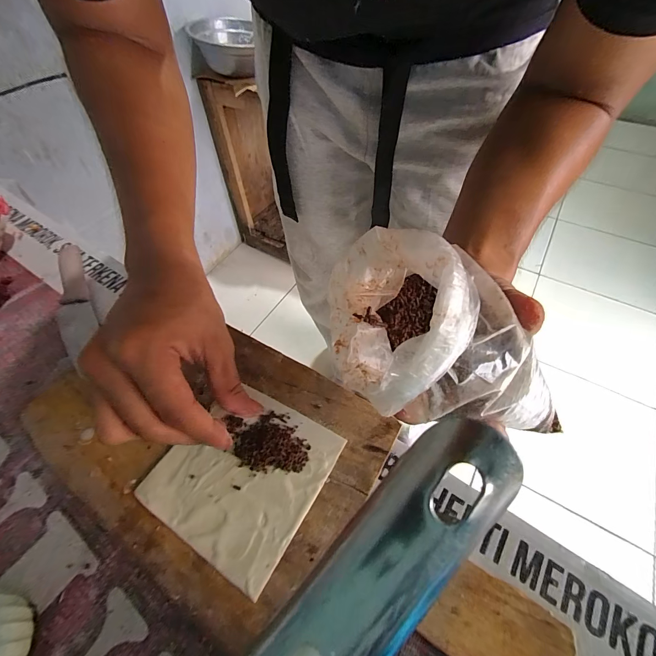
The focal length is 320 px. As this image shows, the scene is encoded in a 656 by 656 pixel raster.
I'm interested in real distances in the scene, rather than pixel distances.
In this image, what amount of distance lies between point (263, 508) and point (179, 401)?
0.089m

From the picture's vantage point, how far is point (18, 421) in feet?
0.826

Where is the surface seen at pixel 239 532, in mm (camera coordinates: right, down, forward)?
(-54, 125, 196)

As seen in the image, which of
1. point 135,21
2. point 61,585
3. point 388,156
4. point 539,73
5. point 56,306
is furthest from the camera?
point 388,156

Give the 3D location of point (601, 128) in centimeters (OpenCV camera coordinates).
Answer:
(23.1, -16.9, 27.1)

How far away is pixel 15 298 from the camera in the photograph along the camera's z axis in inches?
13.29

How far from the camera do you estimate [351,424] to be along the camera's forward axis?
239mm

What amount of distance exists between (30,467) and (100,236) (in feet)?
2.539

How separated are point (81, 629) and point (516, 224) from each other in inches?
15.20

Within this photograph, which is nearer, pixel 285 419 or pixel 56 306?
pixel 285 419

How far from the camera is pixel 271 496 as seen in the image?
8.20 inches

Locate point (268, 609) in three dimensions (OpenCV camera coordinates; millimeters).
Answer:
(-32, 152, 173)

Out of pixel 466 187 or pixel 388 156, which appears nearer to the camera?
pixel 466 187

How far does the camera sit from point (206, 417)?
0.191 metres

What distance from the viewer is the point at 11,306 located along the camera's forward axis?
33.1 centimetres

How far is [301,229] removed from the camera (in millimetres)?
589

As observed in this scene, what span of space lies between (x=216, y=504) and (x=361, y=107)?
1.443 ft

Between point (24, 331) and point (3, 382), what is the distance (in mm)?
58

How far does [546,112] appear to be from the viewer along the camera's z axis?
269 millimetres

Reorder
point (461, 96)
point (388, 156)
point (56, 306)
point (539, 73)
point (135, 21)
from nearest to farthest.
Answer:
point (135, 21), point (539, 73), point (56, 306), point (461, 96), point (388, 156)

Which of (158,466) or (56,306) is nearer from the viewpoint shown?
(158,466)

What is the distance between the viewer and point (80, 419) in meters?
0.244

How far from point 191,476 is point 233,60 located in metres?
1.058
